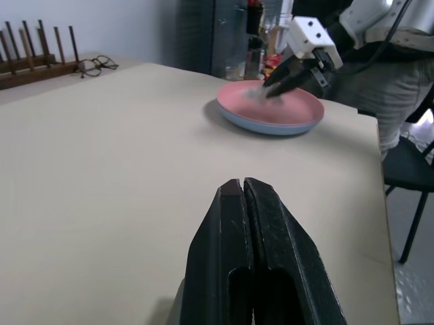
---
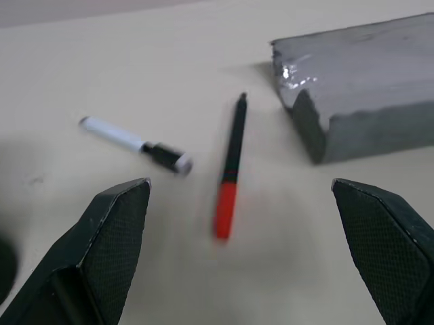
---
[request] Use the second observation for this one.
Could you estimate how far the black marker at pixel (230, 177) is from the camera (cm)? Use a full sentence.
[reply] Seen from the camera, the black marker at pixel (230, 177) lies at a depth of 16.7 centimeters.
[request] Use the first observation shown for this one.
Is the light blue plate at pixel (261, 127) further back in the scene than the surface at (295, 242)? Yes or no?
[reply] Yes
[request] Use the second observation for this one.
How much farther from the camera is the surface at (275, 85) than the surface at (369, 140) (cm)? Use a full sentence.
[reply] With the surface at (369, 140) set to zero depth, the surface at (275, 85) sits at 6.9 centimeters.
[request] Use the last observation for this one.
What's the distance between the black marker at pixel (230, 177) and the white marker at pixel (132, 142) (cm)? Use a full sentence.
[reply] The vector from the black marker at pixel (230, 177) to the white marker at pixel (132, 142) has a length of 8.0 centimeters.
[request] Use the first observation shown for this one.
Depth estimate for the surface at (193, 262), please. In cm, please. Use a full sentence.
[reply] The estimated depth of the surface at (193, 262) from the camera is 6.1 centimeters.
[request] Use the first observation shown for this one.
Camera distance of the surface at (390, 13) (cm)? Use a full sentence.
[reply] In camera coordinates, the surface at (390, 13) has a depth of 33.5 centimeters.
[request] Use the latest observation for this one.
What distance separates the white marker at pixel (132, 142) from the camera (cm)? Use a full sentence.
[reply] The white marker at pixel (132, 142) lies at roughly 19.7 centimeters from the camera.
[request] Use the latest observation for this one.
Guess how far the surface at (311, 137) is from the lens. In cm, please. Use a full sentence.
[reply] The distance between the camera and the surface at (311, 137) comes out to 17.7 centimeters.
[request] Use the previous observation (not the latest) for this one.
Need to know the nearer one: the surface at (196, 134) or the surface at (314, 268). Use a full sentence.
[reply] When the surface at (196, 134) and the surface at (314, 268) are compared by distance to the camera, the closer is the surface at (314, 268).
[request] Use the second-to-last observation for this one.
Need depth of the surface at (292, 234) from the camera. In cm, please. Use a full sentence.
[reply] The camera sees the surface at (292, 234) at a depth of 6.7 centimeters.
